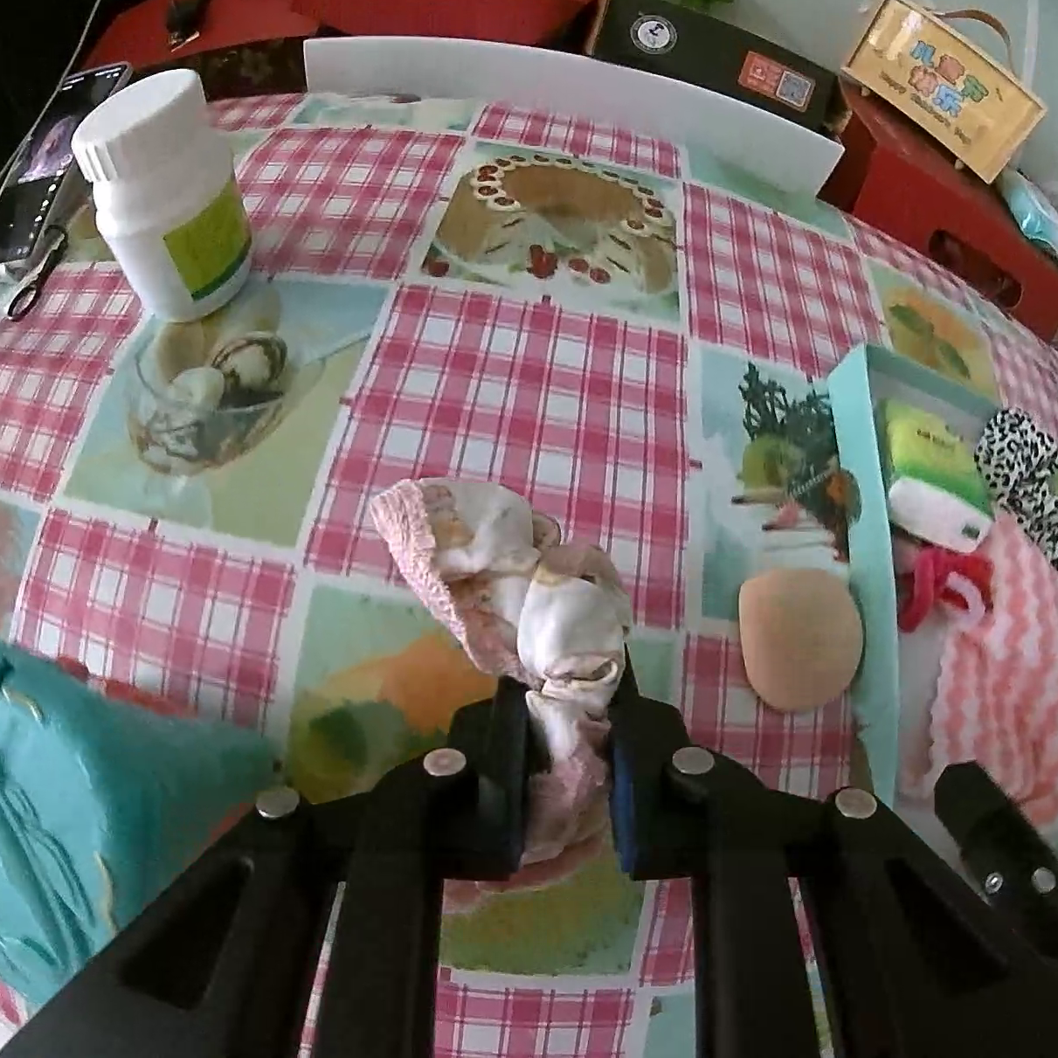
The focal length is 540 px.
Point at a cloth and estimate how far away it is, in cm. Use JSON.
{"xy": [539, 610], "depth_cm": 9.5}
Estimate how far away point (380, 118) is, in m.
0.238
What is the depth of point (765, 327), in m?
0.226
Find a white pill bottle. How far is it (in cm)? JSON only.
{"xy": [169, 211], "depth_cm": 12.5}
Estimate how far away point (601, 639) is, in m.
0.095
